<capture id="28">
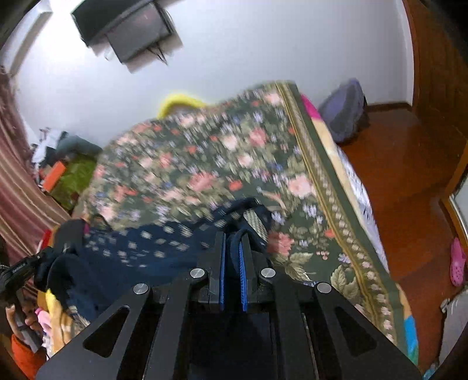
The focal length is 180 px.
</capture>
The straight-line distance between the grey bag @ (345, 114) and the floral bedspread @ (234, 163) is 96 cm.
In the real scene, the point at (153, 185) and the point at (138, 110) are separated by 108 cm, point to point.
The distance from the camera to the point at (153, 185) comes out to 44 cm.
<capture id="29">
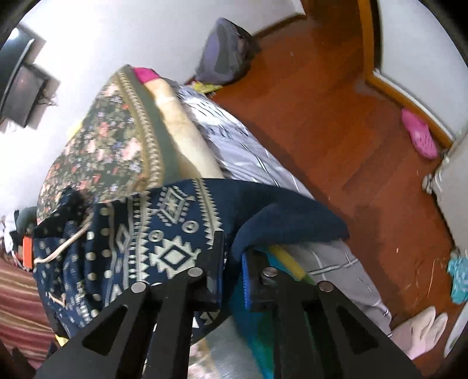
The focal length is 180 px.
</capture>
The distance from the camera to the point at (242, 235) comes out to 11 cm.
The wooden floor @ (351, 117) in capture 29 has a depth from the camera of 60 cm.
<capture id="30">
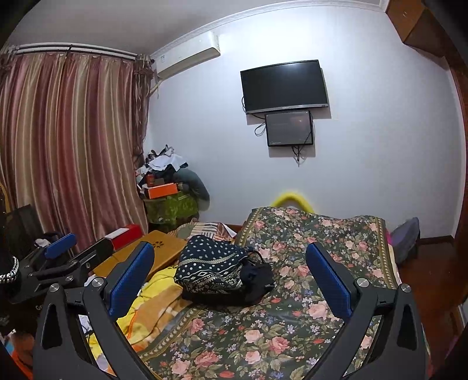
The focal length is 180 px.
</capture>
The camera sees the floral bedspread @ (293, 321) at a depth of 35 cm.
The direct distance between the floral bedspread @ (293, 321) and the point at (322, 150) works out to 137 cm.
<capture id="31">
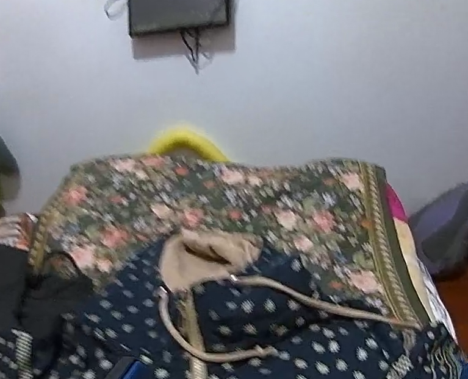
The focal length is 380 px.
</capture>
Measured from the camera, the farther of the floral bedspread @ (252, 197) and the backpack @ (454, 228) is the backpack.
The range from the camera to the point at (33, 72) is 151 cm.
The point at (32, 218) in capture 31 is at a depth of 105 cm.
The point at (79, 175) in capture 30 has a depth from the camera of 128 cm.
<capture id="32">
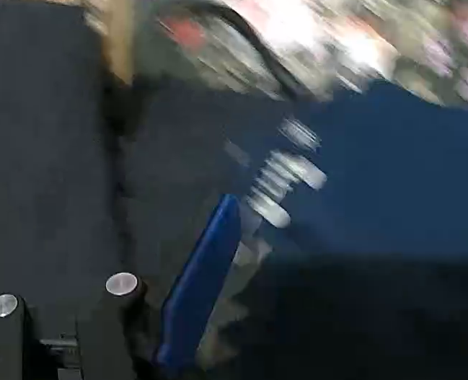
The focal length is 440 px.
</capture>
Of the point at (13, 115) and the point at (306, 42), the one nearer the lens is the point at (13, 115).
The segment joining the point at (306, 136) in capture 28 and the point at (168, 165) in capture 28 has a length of 37 cm.
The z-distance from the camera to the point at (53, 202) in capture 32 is 19 cm.
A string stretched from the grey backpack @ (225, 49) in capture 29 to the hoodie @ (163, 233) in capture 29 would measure 114 cm.
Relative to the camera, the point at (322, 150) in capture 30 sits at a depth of 136 cm.
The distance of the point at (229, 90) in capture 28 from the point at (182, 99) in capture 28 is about 34 cm.
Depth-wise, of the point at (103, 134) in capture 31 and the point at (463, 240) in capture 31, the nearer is the point at (463, 240) in capture 31.
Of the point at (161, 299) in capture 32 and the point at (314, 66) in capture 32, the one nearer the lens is the point at (161, 299) in capture 32.
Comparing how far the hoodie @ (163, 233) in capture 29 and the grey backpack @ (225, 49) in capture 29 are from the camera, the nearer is the hoodie.
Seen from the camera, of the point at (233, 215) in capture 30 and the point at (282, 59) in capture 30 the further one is the point at (233, 215) in capture 30.
